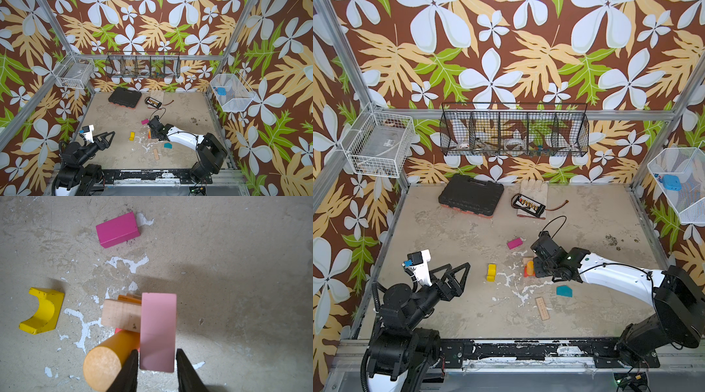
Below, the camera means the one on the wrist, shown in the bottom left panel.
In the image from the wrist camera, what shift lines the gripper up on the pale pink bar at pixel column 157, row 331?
0 centimeters to the right; 2 centimeters up
